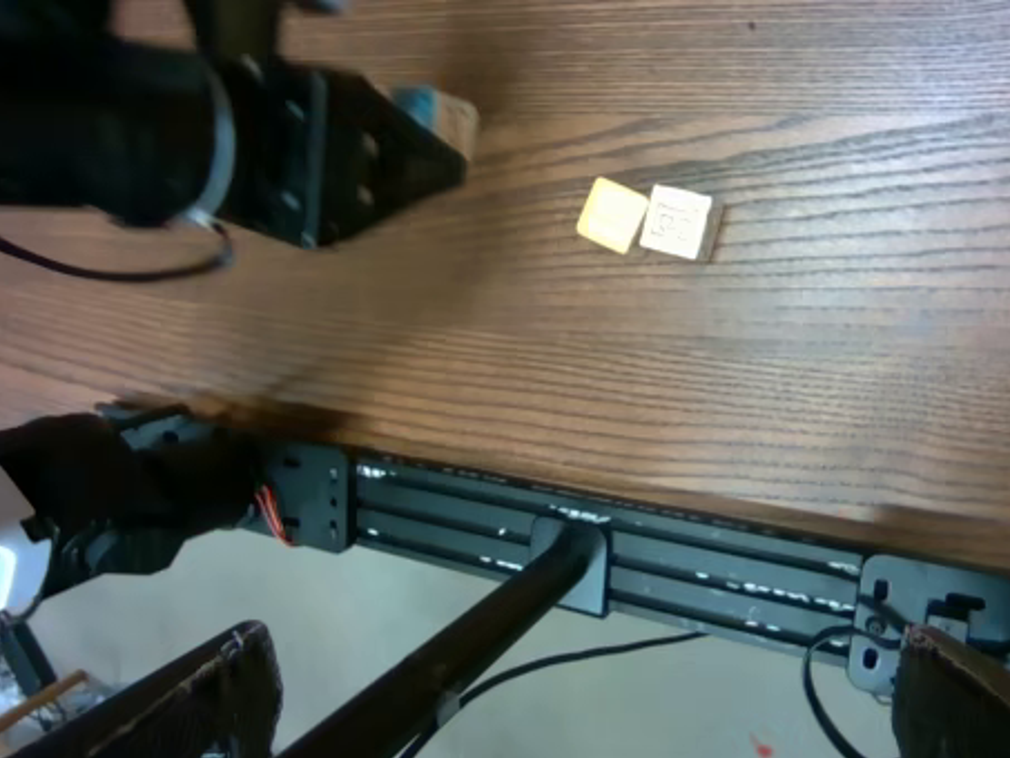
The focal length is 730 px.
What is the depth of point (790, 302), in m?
0.361
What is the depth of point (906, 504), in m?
0.353
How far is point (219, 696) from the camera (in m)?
0.080
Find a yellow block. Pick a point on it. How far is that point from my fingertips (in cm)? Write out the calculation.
Where the fingertips would meet: at (580, 663), depth: about 9.5 cm
Yellow block: at (616, 208), depth: about 35.8 cm
Forward = object depth - fingertip depth = 35.8 - 9.5 = 26.3 cm
Right of the fingertips: about 1.7 cm
Down from the fingertips: about -12.9 cm
Total distance = sqrt(forward^2 + right^2 + down^2) = sqrt(26.3^2 + 1.7^2 + (-12.9)^2) = 29.3 cm
